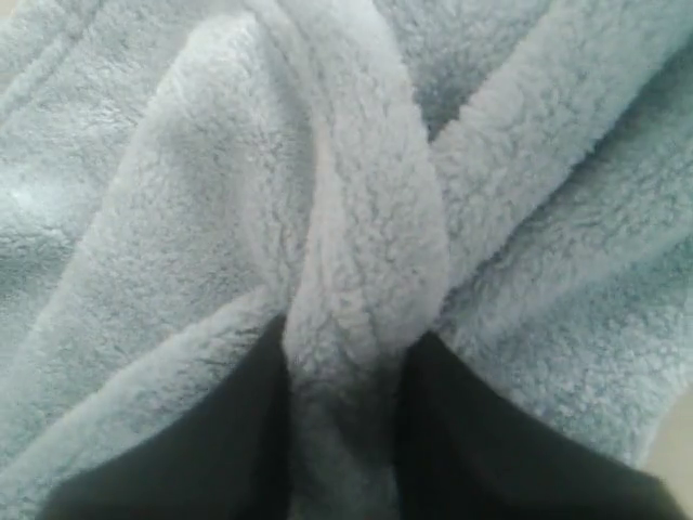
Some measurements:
Input: Is the distance from the camera to the surface at (423, 428) smaller than the distance from the camera to the surface at (648, 93)?
A) No
B) Yes
Output: B
Input: camera to the towel near (357, 195) distance pls
A) 12.2 cm
B) 6.3 cm
Output: A
Input: Is distance camera to the surface at (73, 364) smaller than 30 cm?
A) Yes
B) No
Output: A
